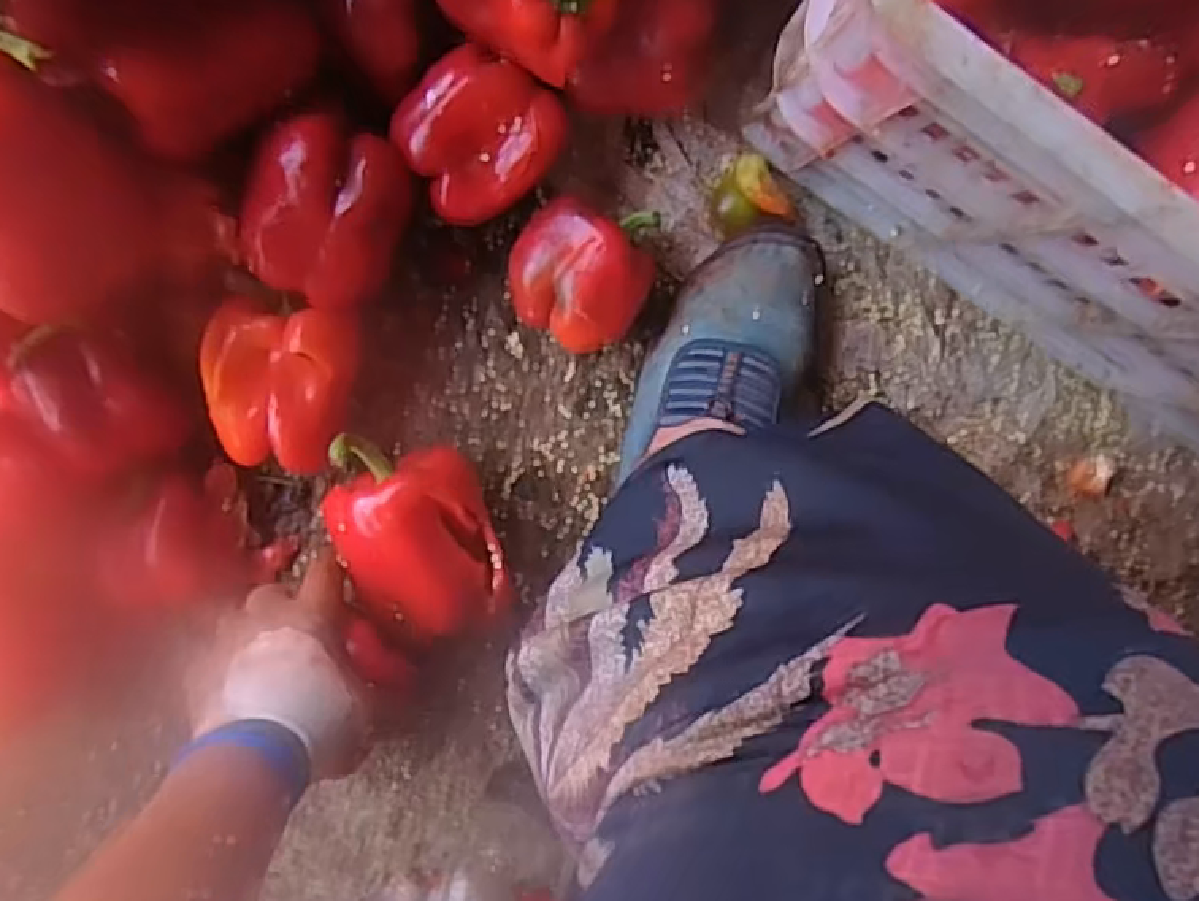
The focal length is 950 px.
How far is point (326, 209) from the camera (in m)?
0.496
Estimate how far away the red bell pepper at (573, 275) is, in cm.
56.9
